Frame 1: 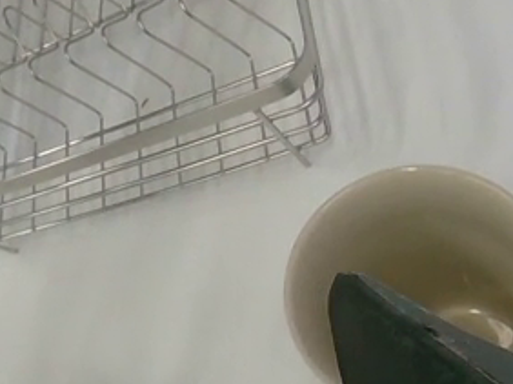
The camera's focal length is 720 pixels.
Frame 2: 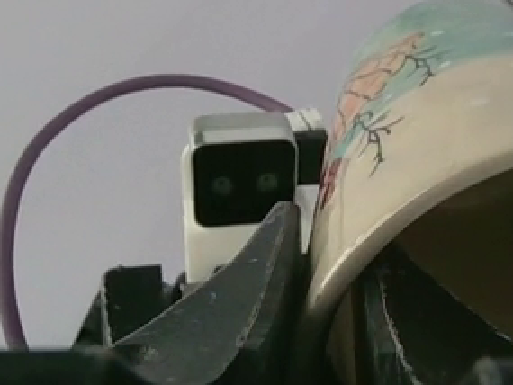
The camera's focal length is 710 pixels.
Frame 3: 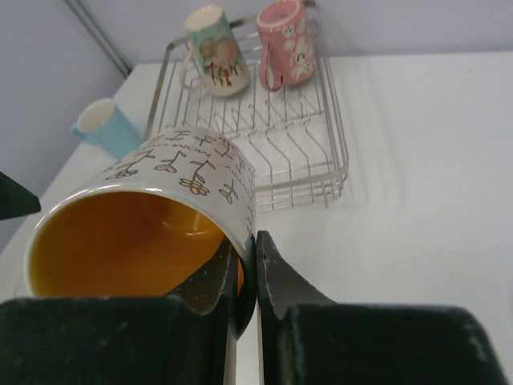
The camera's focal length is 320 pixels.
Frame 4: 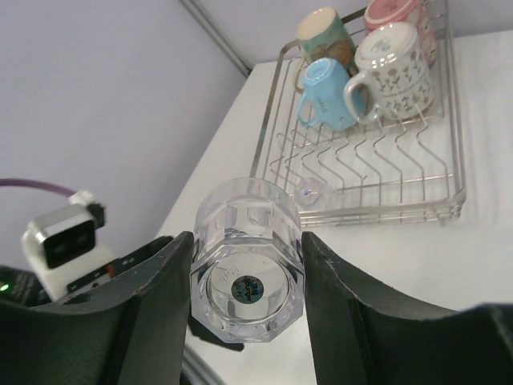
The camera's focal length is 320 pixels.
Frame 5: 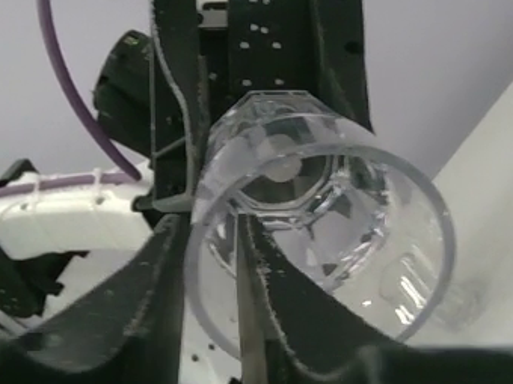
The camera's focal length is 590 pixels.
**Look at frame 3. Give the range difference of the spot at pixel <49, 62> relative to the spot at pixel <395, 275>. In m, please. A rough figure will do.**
approximately 0.33 meters

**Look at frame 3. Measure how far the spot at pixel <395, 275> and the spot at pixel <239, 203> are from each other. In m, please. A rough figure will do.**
approximately 0.32 meters

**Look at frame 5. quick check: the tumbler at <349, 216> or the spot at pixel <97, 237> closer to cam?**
the tumbler at <349, 216>

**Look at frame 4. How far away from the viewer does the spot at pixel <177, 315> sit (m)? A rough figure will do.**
approximately 0.11 meters

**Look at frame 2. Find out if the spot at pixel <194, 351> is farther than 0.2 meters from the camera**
nope

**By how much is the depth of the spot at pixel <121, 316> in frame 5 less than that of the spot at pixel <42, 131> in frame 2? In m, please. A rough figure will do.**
0.72 meters

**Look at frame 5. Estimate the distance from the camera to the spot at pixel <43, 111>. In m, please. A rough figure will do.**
approximately 0.81 meters

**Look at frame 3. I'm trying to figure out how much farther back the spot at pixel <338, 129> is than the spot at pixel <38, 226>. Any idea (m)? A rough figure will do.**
approximately 0.42 meters

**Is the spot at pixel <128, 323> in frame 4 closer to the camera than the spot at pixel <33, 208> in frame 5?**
yep

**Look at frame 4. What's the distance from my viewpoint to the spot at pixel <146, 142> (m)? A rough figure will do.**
approximately 0.82 meters

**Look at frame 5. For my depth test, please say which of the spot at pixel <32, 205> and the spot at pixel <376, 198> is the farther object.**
the spot at pixel <32, 205>

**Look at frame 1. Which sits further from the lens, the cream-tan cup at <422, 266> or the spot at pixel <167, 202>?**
the spot at pixel <167, 202>

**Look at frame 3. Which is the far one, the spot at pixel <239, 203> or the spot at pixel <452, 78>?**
the spot at pixel <452, 78>

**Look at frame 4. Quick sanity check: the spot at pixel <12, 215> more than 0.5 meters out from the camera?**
yep

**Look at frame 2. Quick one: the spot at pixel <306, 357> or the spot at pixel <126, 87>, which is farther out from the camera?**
the spot at pixel <126, 87>

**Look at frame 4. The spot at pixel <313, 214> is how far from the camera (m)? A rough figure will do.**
approximately 0.43 meters

